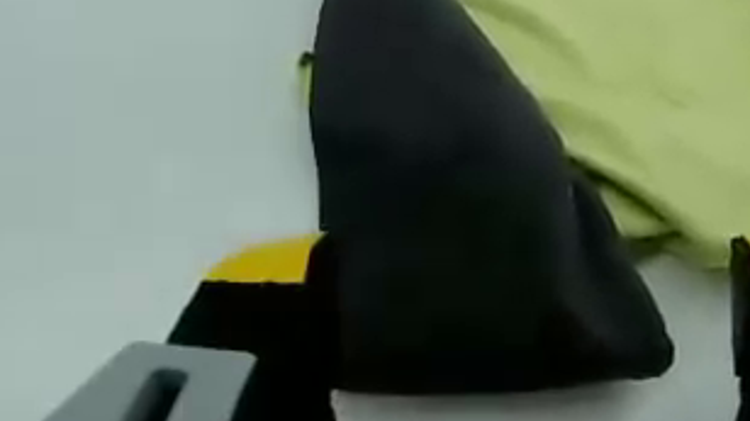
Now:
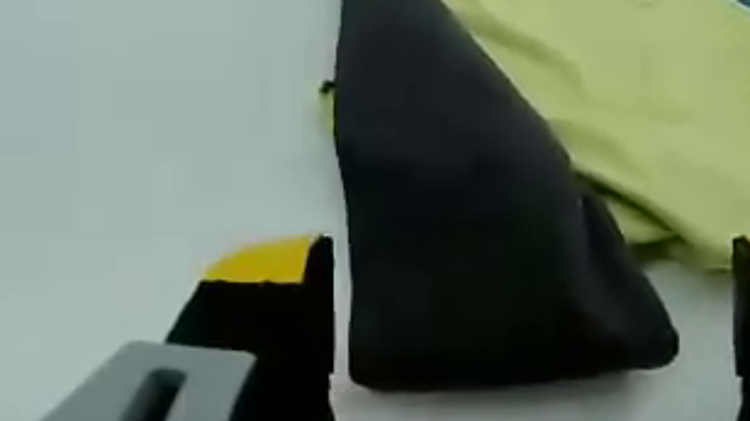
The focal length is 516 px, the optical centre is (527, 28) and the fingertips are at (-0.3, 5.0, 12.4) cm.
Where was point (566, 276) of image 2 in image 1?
[554, 270]
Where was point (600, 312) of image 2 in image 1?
[591, 312]
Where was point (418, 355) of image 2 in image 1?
[404, 352]
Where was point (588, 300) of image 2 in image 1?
[577, 298]
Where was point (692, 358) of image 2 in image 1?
[689, 361]
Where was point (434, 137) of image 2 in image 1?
[417, 114]
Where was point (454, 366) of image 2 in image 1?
[437, 366]
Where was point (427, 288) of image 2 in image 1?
[407, 279]
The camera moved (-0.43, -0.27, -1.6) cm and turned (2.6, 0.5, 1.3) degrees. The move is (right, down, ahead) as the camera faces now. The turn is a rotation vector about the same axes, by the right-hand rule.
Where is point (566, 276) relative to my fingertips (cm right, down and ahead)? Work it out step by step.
In image 1: (554, 270)
Lens distortion: too large to triangulate
Estimated depth: about 14.7 cm
Right of the camera: about 1.2 cm
Down from the camera: about 7.7 cm
From the fingertips = (right, down, depth) - fingertips = (1.2, 7.7, 14.7) - (-0.3, 5.0, 12.4) = (1.5, 2.7, 2.3) cm
Between the fingers? no
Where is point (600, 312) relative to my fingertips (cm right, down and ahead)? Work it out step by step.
In image 1: (591, 312)
Lens distortion: too large to triangulate
Estimated depth: about 13.9 cm
Right of the camera: about 2.2 cm
Down from the camera: about 8.7 cm
From the fingertips = (right, down, depth) - fingertips = (2.2, 8.7, 13.9) - (-0.3, 5.0, 12.4) = (2.5, 3.7, 1.5) cm
Between the fingers? no
